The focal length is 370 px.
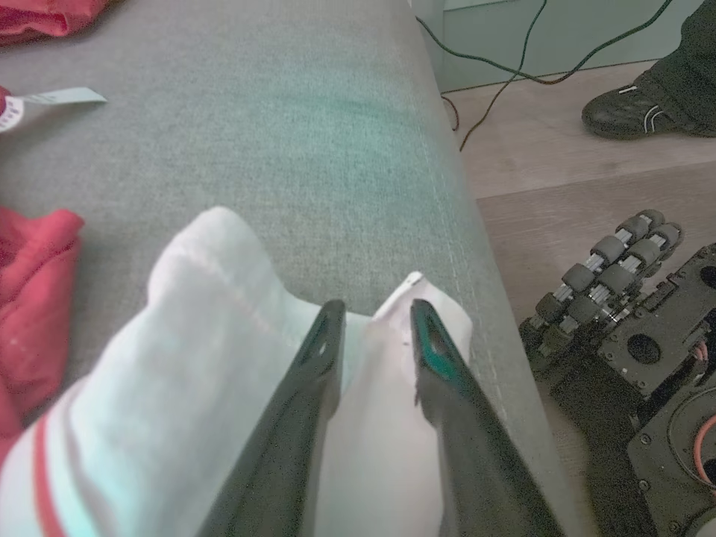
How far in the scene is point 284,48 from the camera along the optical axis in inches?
7.57

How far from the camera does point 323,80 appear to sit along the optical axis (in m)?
0.18

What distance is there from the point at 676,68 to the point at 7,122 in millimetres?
958

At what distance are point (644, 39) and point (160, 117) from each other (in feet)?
3.68

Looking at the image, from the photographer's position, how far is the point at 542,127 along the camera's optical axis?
80.1 centimetres

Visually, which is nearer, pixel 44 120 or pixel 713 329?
pixel 44 120

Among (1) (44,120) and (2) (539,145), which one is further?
(2) (539,145)

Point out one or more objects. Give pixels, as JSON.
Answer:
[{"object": "white sleeve", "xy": [198, 359]}]

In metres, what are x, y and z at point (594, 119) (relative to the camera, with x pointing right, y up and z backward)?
(0.493, 0.313, -0.736)

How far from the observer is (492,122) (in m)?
0.82

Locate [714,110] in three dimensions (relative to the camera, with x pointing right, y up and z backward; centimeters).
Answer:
(66.9, 30.1, -63.1)

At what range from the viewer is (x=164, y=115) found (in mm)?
166

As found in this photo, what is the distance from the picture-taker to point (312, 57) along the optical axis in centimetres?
18.8

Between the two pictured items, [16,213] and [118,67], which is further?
[118,67]

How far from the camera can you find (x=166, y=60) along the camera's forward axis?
190 mm

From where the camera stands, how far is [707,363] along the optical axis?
31.3 centimetres

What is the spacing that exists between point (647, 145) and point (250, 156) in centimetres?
89.4

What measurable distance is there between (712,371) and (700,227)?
0.44 m
